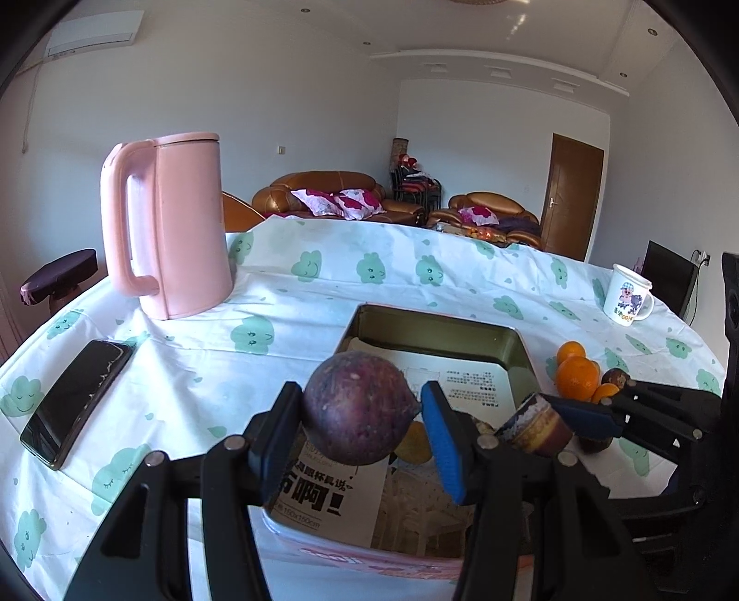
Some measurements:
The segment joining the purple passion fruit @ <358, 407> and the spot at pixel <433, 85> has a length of 5.28 m.
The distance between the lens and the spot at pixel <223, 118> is 1.82 m.
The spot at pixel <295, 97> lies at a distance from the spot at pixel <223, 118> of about 0.95 m.
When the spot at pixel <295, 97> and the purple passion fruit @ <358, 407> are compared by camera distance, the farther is the spot at pixel <295, 97>.
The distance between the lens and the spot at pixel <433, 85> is 3.45 m.
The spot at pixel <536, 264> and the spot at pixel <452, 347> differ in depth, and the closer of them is the spot at pixel <452, 347>.
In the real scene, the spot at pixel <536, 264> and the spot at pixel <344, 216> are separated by 2.34 m, point to point.
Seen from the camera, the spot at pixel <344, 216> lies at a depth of 2.57 m.
